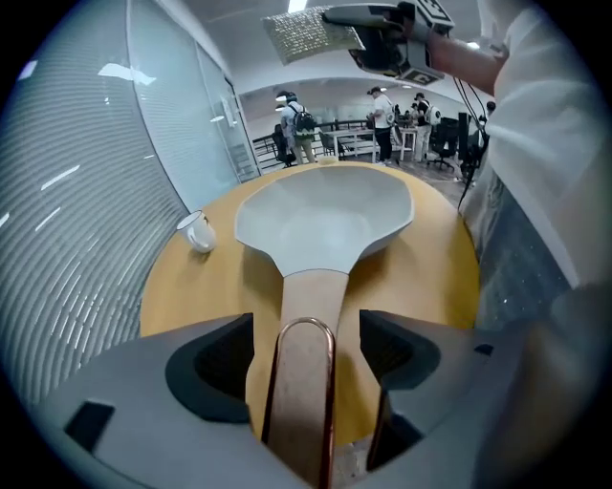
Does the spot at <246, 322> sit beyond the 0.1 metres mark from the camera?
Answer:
No.
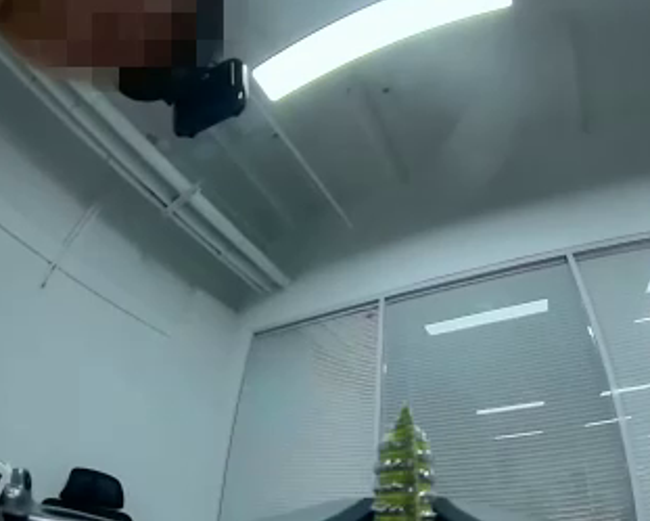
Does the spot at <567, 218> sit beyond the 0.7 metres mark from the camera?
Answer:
Yes.
